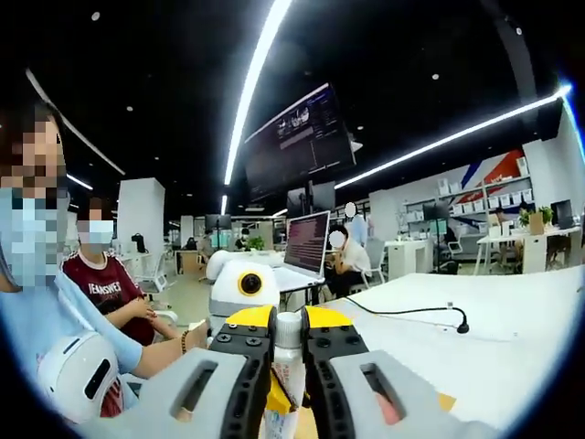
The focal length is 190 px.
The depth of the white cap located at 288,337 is 0.1 m.
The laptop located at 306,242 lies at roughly 0.8 m from the camera.
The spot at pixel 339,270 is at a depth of 2.1 m.
